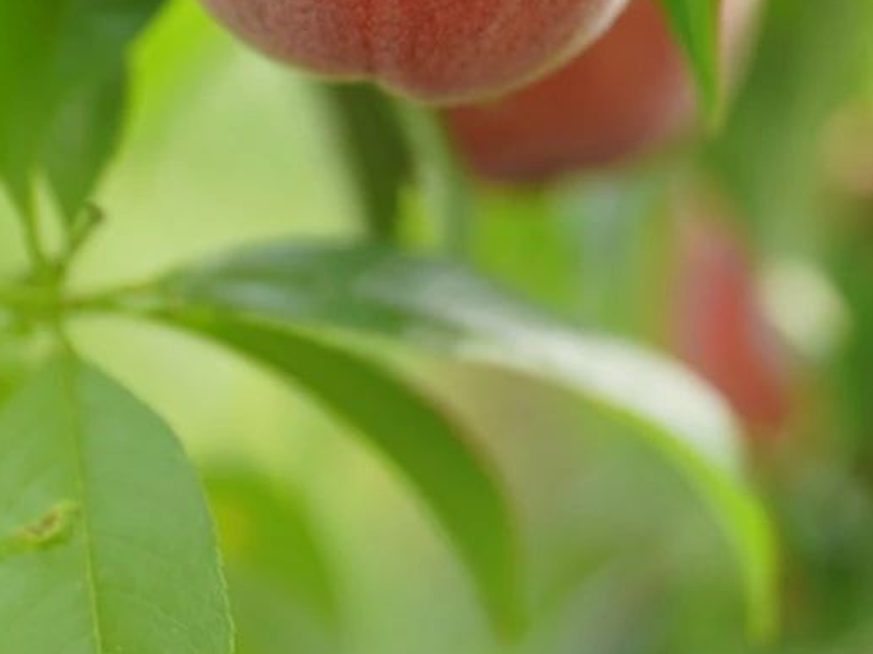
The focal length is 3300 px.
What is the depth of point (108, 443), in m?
0.423
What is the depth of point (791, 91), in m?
0.609
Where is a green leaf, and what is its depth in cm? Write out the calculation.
Position in the image: (498, 344)
Edge pixels: (183, 270), (764, 514)
Size in pixels = sqrt((764 - 183)^2 + (514 - 270)^2) = 630 px
Physical size: about 9.0 cm
Distance from the camera = focal length * physical size / size in pixels = 3300 * 9.0 / 630 = 47.1 cm
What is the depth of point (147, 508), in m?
0.413
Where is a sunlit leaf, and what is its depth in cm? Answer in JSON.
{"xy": [65, 5], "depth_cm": 47.0}
